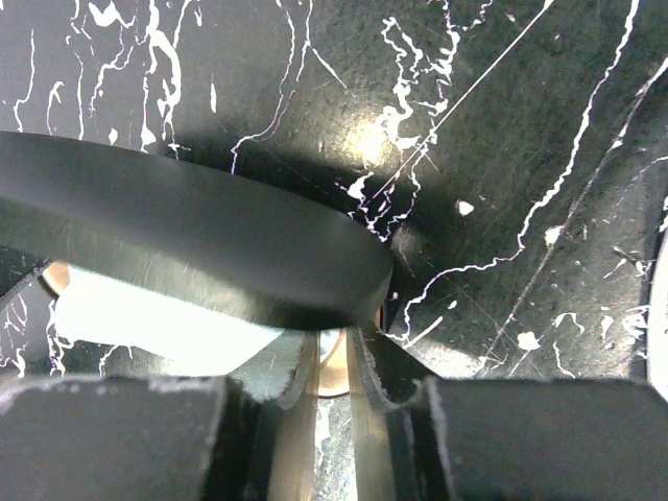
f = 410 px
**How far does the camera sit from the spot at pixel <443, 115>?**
12.5 centimeters.

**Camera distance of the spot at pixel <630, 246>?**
11.5 centimeters.

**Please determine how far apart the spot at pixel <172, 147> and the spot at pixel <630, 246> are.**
16.8 centimeters.

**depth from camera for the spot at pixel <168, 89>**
16.3 centimeters.

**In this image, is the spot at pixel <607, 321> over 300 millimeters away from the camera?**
No.

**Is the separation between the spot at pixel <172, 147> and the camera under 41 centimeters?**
Yes.

